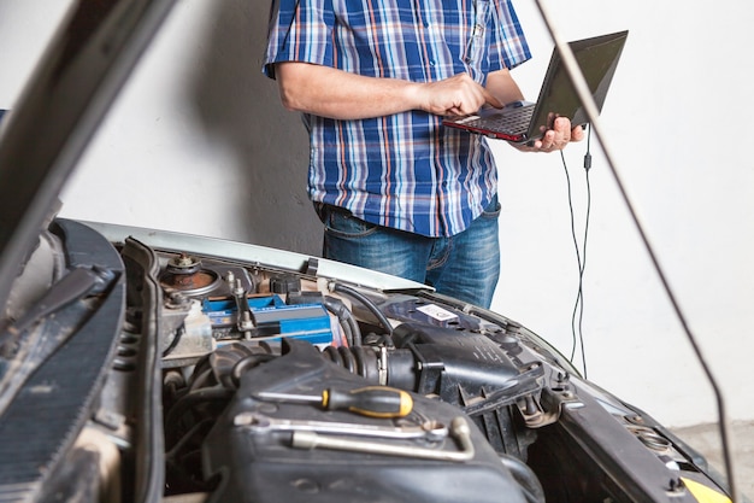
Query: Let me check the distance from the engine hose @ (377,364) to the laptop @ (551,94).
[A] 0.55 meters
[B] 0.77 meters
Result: B
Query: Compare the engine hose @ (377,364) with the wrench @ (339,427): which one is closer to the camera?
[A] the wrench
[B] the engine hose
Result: A
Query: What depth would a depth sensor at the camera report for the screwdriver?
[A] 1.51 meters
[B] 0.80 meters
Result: A
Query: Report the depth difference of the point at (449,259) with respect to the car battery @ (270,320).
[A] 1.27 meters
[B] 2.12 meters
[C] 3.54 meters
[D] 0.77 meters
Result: D
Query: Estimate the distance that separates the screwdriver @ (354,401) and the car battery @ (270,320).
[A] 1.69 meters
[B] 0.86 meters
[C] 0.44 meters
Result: C
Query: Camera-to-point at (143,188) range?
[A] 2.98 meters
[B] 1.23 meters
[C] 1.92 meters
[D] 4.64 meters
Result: A
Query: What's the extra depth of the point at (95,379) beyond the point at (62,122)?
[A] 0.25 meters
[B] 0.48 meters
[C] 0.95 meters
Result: A
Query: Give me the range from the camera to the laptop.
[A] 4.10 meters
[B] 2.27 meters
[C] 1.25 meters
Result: B
